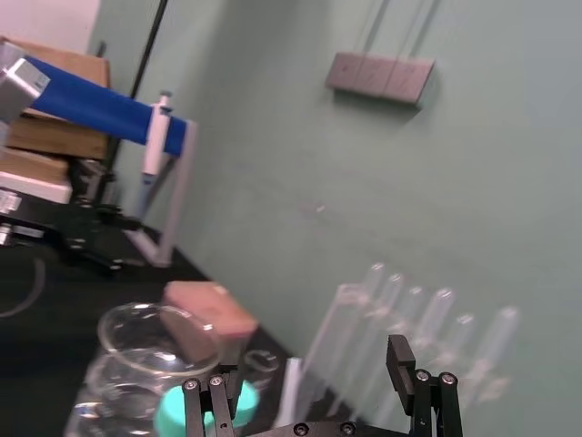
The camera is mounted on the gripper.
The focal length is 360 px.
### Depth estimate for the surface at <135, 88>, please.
1056 millimeters

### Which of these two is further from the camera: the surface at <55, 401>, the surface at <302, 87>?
The surface at <302, 87>

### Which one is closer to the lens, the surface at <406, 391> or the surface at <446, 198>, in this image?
The surface at <406, 391>

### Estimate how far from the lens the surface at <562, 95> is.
613 millimeters

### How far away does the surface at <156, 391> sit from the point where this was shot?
234 millimeters

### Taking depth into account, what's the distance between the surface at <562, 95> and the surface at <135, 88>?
1052 millimeters

